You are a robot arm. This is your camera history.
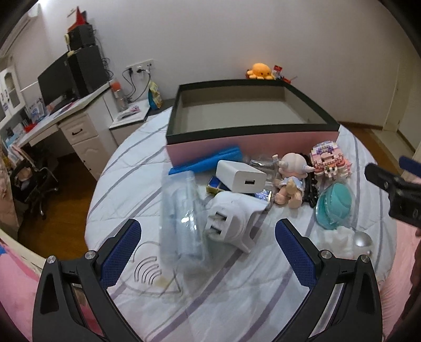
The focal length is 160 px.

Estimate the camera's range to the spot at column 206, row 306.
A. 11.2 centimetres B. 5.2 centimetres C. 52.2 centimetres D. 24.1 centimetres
A
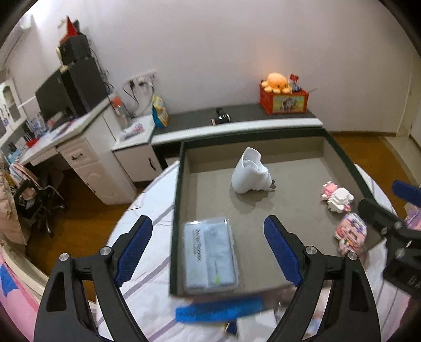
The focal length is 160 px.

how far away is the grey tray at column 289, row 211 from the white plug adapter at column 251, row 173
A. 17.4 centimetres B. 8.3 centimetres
B
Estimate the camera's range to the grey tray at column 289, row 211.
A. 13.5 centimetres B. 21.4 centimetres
B
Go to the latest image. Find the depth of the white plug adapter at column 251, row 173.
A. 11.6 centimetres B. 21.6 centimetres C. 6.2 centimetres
B
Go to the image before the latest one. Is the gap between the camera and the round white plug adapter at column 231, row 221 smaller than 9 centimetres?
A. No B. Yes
A
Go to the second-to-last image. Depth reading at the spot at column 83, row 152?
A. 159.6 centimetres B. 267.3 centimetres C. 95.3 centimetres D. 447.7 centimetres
C
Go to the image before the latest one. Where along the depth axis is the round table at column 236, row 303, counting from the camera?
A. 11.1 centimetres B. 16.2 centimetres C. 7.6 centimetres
A
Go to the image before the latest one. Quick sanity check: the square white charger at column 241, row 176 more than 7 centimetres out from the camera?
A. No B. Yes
B
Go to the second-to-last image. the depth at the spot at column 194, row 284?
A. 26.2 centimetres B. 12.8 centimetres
B
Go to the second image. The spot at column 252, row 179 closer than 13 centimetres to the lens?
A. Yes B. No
B
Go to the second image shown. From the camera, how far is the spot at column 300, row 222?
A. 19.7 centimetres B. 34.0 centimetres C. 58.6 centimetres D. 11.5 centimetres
A
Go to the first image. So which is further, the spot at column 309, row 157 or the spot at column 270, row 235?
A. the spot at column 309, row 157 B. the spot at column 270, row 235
A
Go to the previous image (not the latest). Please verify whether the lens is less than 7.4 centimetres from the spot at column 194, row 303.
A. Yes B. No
B
